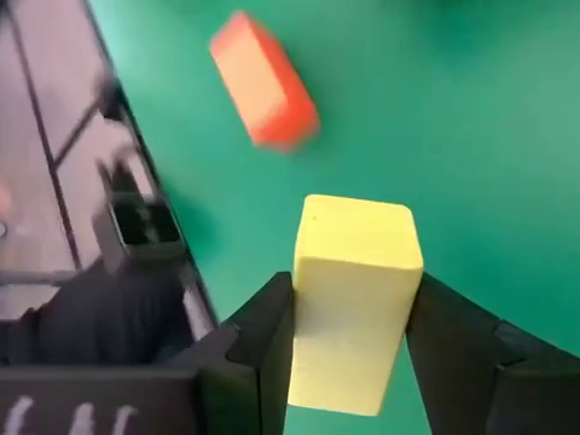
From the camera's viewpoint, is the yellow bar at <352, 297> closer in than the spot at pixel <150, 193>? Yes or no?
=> yes
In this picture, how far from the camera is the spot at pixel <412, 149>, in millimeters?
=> 179
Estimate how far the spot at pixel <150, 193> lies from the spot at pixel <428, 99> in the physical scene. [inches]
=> 8.1
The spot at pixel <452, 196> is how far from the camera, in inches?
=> 6.6
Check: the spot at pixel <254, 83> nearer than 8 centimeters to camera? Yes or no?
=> no
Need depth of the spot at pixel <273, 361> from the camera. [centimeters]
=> 7.2
